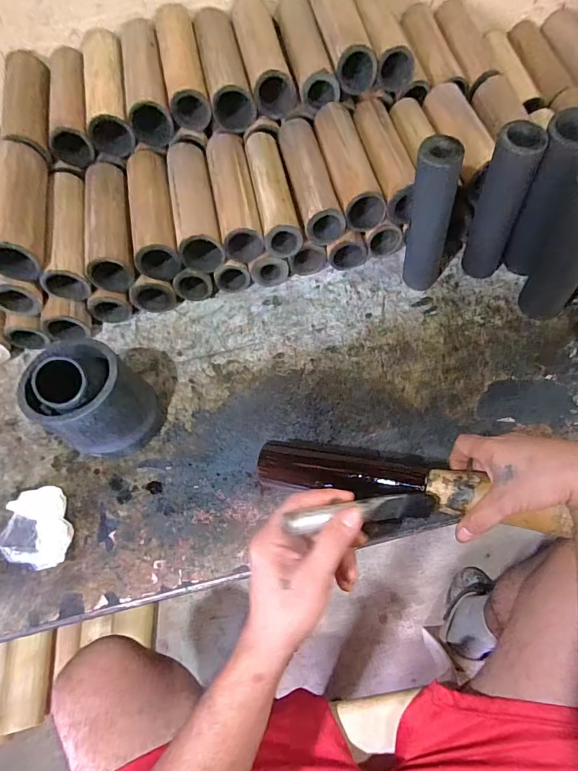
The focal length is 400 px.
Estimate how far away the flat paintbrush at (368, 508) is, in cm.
33.7
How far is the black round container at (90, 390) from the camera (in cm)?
45.3
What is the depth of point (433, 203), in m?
0.464
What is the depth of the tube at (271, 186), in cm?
54.2
